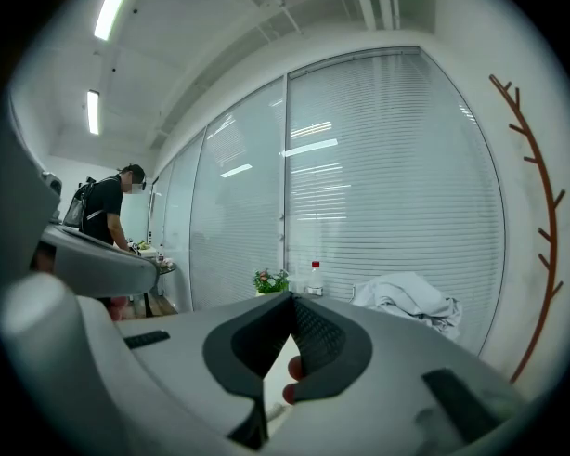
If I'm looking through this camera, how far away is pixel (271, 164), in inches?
About 30.5in from the camera.

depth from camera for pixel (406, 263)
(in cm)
Approximately 43.2cm.

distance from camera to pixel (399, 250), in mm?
It's 449mm away.

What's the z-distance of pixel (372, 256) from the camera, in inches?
Roughly 19.7in.

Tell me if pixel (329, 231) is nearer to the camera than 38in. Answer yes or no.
yes

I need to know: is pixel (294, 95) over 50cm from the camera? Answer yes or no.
yes

